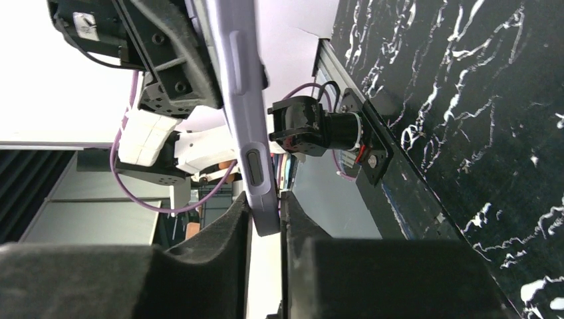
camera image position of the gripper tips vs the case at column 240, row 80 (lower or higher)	Lower.
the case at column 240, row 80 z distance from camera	0.078 m.
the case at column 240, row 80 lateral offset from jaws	Left 0.004 m.
